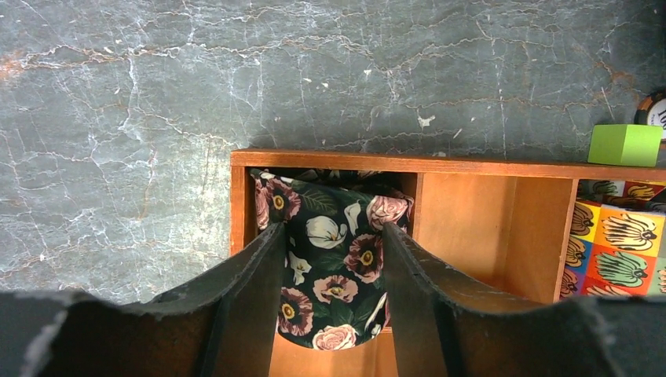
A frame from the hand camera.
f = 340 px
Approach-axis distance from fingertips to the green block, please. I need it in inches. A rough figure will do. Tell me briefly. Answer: Something like 3 inches.
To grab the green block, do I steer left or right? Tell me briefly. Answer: Right, no doubt.
